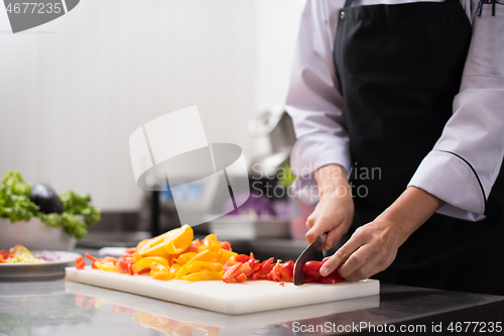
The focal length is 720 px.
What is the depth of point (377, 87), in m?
1.29
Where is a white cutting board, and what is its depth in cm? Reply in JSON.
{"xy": [225, 294], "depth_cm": 92.8}
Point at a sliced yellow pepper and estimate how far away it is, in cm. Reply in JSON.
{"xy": [167, 242], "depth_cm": 108.8}
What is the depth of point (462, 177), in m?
1.12
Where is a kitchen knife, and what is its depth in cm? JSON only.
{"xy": [308, 256], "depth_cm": 104.1}
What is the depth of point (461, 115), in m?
1.15
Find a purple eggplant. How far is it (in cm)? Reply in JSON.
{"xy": [45, 199], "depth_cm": 140.8}
